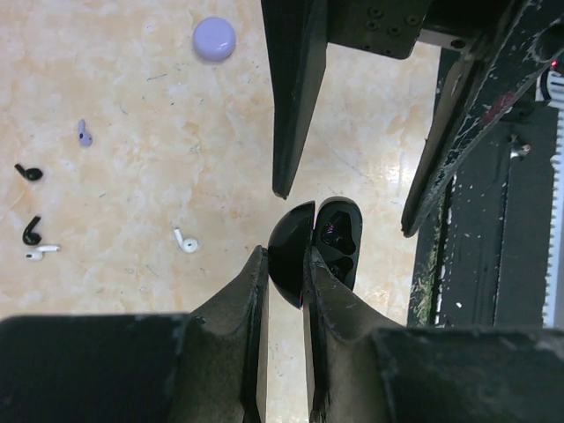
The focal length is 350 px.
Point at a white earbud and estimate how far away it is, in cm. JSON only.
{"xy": [189, 244], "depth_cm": 37.6}
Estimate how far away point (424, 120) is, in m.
0.404
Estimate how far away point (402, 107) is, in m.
0.406
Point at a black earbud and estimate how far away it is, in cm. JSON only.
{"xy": [32, 238], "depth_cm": 37.4}
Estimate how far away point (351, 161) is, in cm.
39.7
